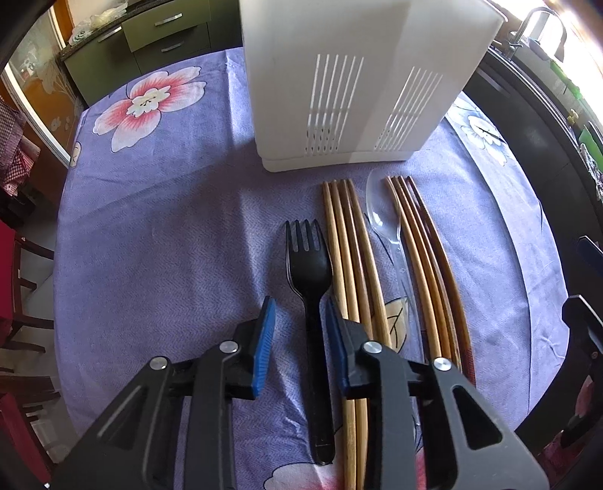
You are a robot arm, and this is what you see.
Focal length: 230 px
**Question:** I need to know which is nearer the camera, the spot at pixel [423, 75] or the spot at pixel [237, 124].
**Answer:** Out of the spot at pixel [423, 75] and the spot at pixel [237, 124], closest to the camera is the spot at pixel [423, 75].

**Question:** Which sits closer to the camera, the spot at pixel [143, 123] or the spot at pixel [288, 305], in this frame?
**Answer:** Of the spot at pixel [143, 123] and the spot at pixel [288, 305], nearest the camera position is the spot at pixel [288, 305].

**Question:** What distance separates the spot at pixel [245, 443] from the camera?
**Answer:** The spot at pixel [245, 443] lies at roughly 4.1 in from the camera.

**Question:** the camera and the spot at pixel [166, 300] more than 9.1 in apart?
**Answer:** No

